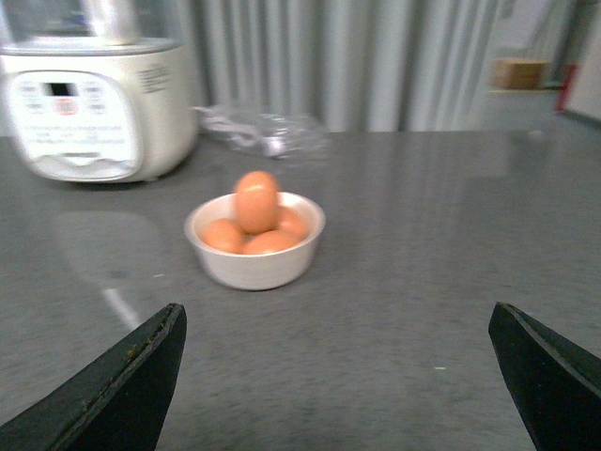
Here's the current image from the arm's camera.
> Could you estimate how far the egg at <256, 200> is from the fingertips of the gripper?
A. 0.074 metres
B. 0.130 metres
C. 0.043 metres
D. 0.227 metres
D. 0.227 metres
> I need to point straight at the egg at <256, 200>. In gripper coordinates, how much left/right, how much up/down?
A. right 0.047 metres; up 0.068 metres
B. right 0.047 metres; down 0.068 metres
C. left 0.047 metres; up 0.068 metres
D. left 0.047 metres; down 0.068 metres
D. left 0.047 metres; down 0.068 metres
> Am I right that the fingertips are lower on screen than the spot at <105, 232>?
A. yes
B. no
A. yes
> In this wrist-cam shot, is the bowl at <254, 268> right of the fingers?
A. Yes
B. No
B. No
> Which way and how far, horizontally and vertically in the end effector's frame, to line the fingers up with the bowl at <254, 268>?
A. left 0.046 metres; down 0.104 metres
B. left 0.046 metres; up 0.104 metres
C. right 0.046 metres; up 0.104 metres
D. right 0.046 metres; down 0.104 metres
A. left 0.046 metres; down 0.104 metres
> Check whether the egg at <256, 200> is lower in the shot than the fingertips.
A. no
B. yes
A. no
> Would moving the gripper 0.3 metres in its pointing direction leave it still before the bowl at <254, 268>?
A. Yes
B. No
B. No
